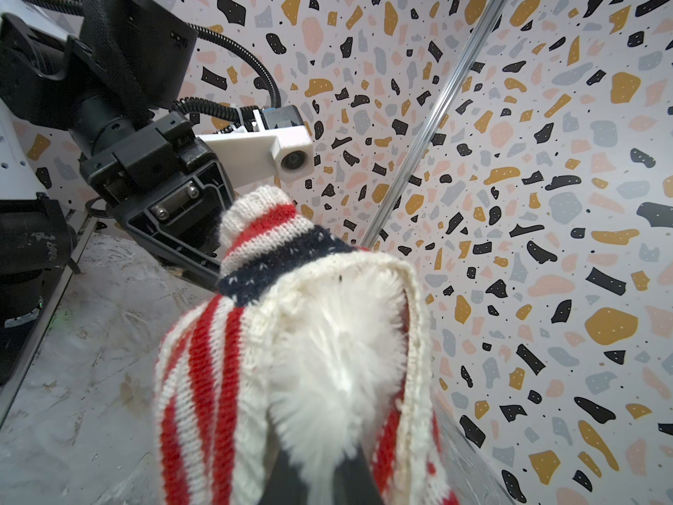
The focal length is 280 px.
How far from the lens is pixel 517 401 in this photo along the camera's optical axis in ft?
1.94

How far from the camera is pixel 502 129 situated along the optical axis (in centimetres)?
72.6

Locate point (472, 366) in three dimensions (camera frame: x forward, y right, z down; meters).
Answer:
(0.665, 0.306, 0.241)

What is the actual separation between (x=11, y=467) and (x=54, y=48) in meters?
0.34

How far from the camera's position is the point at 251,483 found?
0.217ft

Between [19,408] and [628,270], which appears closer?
[19,408]

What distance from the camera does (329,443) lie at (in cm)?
6.7

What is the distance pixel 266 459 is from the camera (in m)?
0.07

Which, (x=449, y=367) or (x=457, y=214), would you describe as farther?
(x=457, y=214)

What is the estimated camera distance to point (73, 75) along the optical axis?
0.621ft

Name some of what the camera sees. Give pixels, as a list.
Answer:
- sweater (207,370)

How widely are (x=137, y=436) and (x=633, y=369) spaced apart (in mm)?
721

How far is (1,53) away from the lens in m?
0.19

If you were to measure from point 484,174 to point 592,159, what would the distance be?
0.20m

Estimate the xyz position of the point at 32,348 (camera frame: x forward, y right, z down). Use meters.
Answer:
(0.322, -0.368, 0.108)

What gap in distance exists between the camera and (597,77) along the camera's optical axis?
1.970 ft

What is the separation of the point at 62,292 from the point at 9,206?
17.8cm

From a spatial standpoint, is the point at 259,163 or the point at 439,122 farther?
the point at 439,122
